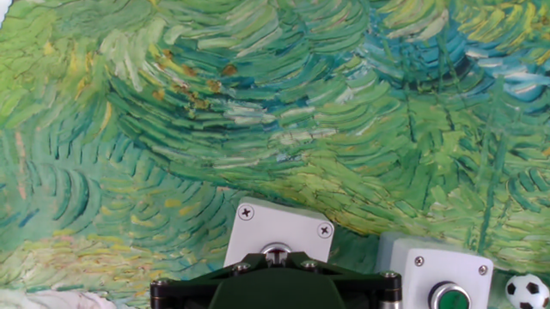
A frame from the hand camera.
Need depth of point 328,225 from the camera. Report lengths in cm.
It's 28.8 cm away.
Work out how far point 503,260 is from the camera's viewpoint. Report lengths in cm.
I'd estimate 37.7 cm.
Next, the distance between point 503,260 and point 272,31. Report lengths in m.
About 0.312 m, straight-line.
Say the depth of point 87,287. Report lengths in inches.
14.1 in from the camera.
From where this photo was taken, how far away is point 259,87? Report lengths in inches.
Approximately 14.3 in.
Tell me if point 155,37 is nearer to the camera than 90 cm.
Yep.
